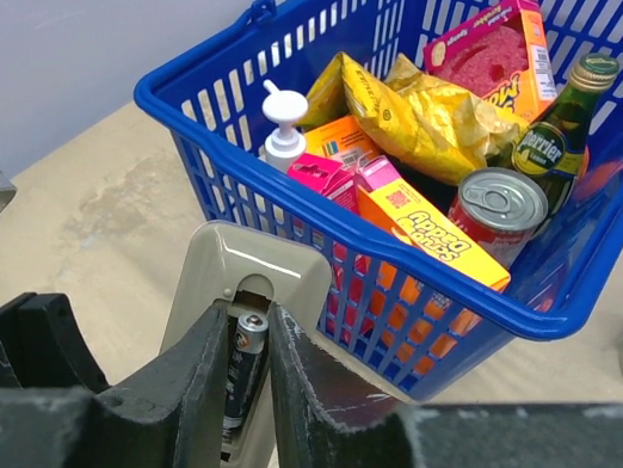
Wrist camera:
Are my finger tips less than 1000 mm off from the blue basket at (374, 12)? True or false?
True
How far are the gripper fingertips from the battery at (251, 331)?
7 mm
